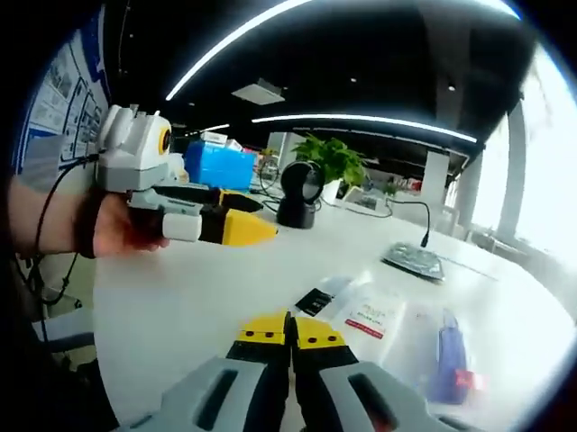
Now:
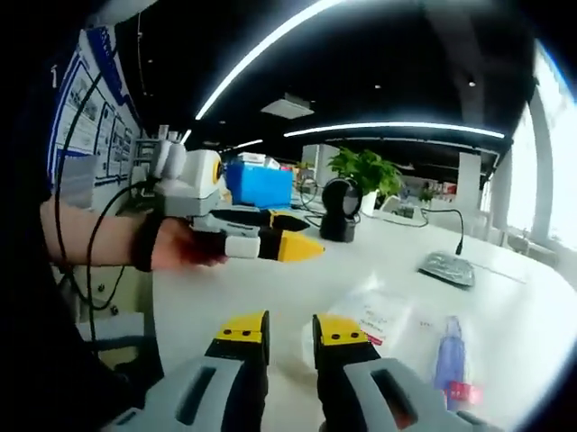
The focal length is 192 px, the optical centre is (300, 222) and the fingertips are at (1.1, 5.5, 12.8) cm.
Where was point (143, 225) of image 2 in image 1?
[85, 203]
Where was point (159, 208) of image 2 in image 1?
[100, 182]
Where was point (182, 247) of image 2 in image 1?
[123, 228]
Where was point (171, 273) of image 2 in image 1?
[115, 260]
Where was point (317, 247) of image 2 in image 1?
[269, 229]
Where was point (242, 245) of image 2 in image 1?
[182, 224]
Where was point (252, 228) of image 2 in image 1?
[195, 205]
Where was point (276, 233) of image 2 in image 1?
[221, 212]
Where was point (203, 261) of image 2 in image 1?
[144, 245]
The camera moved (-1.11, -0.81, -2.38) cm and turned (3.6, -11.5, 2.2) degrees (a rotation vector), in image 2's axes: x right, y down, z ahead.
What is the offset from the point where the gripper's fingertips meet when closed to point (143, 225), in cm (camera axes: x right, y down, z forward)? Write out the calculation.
In image 1: (85, 203)
Lens distortion: too large to triangulate
Depth ≈ 15.7 cm
Right of the camera ≈ -17.1 cm
Down from the camera ≈ 0.4 cm
From the fingertips = (right, down, depth) − fingertips = (-17.1, 0.4, 15.7) − (1.1, 5.5, 12.8) = (-18.2, -5.1, 2.9) cm
Would the fingertips close on that exact spot? no
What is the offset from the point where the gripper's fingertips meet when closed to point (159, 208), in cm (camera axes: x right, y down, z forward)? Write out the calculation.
In image 1: (100, 182)
Lens distortion: too large to triangulate
Depth ≈ 15.6 cm
Right of the camera ≈ -14.4 cm
Down from the camera ≈ -1.4 cm
From the fingertips = (right, down, depth) − fingertips = (-14.4, -1.4, 15.6) − (1.1, 5.5, 12.8) = (-15.5, -6.9, 2.8) cm
Would the fingertips close on that exact spot? no
